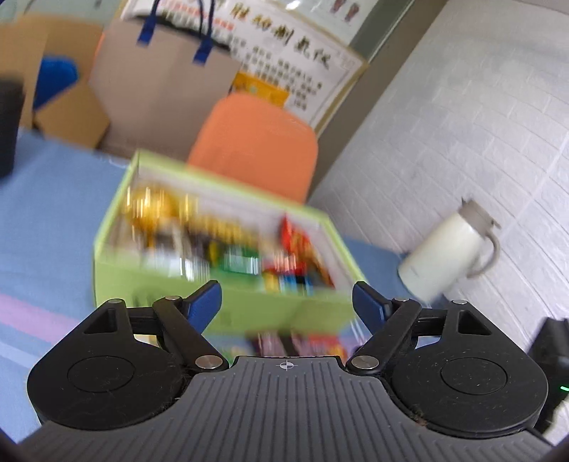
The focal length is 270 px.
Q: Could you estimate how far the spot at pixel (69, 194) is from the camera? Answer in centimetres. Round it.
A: 26 centimetres from the camera.
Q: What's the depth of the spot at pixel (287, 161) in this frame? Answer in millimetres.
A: Estimated at 744 millimetres.
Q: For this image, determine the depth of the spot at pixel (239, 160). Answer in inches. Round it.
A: Approximately 27 inches.
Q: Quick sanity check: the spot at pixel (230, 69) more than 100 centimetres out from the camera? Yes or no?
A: No
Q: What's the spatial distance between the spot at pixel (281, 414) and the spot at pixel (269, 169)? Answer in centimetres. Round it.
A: Roughly 71 centimetres.
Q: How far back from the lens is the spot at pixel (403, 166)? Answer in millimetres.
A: 839 millimetres or so.
